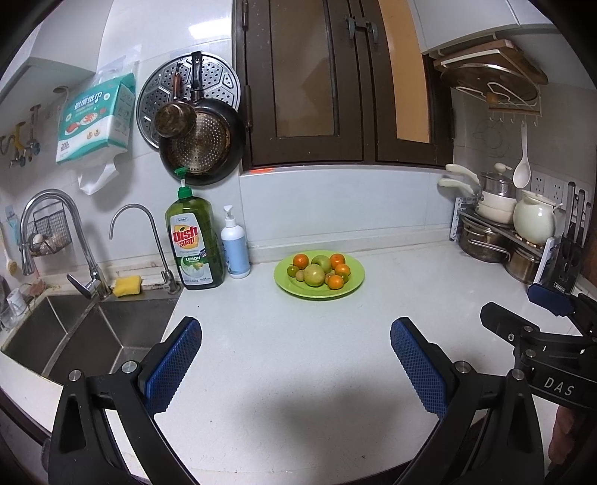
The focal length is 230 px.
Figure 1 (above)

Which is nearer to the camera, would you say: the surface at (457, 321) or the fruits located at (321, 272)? the surface at (457, 321)
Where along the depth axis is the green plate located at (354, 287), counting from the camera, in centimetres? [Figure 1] about 49.2 centimetres
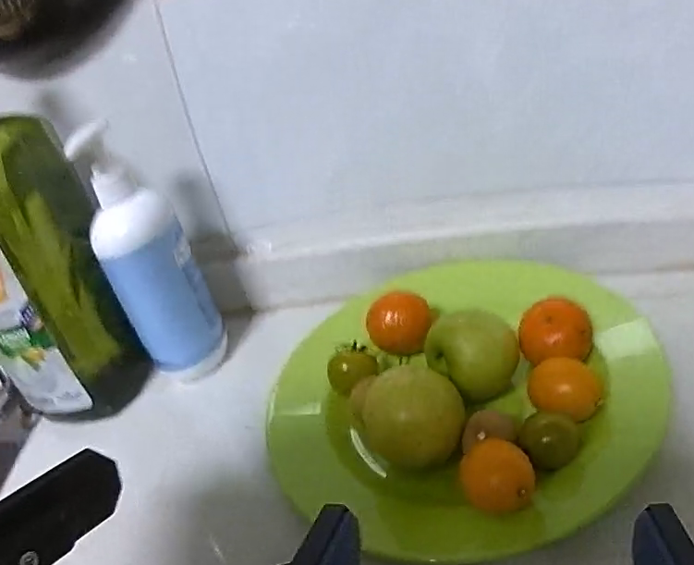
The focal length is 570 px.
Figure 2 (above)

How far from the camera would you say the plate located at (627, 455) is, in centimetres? about 23.0 centimetres
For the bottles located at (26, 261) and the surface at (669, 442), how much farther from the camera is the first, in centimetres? about 8.3 centimetres
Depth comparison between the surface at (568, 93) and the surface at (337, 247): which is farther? the surface at (337, 247)
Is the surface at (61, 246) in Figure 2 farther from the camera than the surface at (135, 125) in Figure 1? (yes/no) no
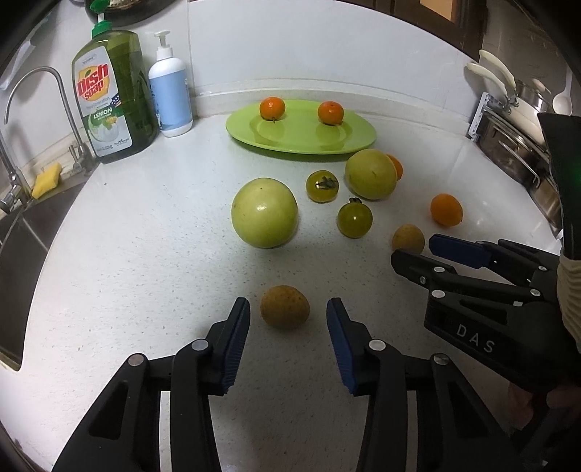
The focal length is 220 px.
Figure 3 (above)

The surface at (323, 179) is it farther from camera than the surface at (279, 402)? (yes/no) yes
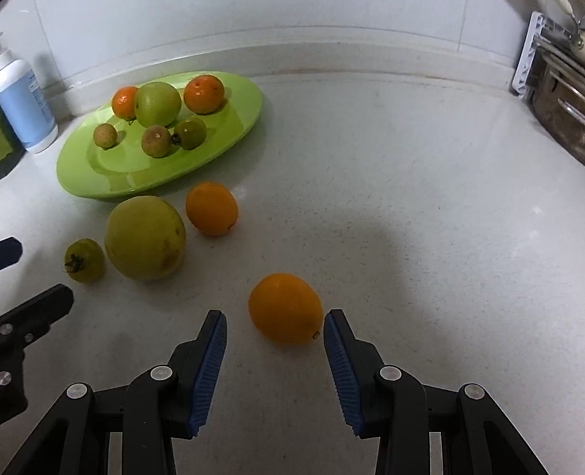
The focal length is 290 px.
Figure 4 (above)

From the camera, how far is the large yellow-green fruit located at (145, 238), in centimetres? about 14.0 centimetres
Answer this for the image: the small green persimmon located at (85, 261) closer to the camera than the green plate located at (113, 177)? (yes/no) yes
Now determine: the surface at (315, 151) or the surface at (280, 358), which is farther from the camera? the surface at (315, 151)
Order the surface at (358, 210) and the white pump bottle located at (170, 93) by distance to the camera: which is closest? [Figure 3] the surface at (358, 210)
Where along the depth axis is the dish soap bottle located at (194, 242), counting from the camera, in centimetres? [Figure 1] about 48.7 centimetres
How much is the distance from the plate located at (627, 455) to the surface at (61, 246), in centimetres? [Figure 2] about 35.9 centimetres
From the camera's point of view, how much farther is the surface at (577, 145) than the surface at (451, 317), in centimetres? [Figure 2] about 4.6 centimetres
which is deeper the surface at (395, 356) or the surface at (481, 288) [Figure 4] the surface at (481, 288)
